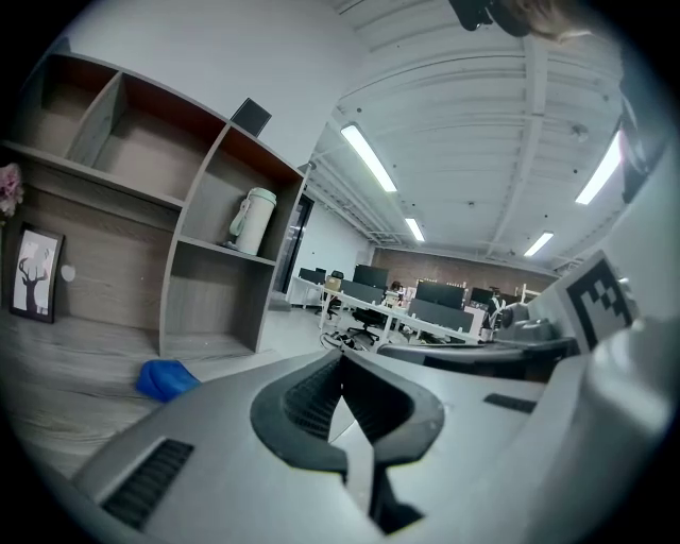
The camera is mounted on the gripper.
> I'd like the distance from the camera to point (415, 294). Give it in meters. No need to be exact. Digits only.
2.07
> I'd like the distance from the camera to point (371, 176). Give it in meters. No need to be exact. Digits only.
2.58
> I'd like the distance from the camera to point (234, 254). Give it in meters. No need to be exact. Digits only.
0.33
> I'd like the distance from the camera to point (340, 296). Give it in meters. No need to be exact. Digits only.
2.69
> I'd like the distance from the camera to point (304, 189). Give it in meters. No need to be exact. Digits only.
2.84
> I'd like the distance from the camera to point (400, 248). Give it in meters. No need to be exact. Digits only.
5.12
